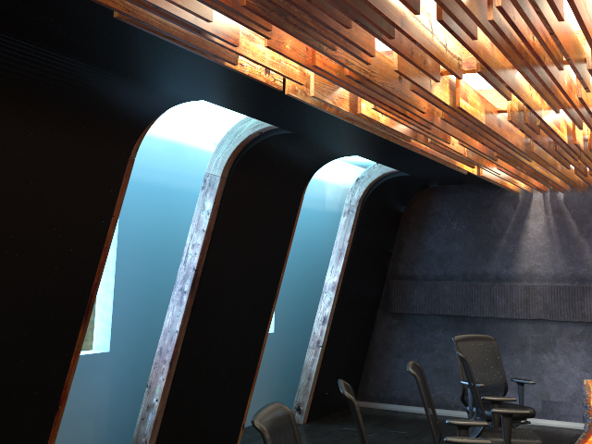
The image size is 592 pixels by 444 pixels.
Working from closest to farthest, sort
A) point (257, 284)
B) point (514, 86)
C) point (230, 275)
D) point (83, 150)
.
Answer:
point (514, 86) → point (83, 150) → point (230, 275) → point (257, 284)

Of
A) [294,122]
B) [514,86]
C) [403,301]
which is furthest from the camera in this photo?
[403,301]

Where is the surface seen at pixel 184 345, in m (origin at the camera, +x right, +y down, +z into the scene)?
(-1.00, 1.09, 7.56)

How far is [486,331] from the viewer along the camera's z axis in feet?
36.7

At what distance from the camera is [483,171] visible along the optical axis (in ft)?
29.7

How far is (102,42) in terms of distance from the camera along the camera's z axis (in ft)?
14.4

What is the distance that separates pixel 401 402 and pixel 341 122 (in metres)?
6.07

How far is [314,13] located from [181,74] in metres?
1.87

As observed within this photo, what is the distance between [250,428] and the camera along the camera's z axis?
1010 centimetres

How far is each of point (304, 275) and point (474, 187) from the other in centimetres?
268

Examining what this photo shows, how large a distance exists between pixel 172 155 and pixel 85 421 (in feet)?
9.06

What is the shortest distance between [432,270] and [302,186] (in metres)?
3.50

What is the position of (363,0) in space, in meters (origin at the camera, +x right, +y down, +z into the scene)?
(0.28, -0.90, 3.22)

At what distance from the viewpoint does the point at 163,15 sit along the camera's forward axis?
3.48m

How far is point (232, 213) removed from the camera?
767 cm

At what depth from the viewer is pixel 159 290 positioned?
337 inches

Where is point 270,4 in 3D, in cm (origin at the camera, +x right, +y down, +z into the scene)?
(-11, -92, 336)

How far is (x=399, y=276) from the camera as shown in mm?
11777

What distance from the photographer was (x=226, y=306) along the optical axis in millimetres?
8035

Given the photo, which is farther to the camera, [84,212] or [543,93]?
[84,212]

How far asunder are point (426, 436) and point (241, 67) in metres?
6.61

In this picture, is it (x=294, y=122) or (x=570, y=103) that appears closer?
(x=570, y=103)

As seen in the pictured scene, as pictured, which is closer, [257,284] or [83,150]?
[83,150]
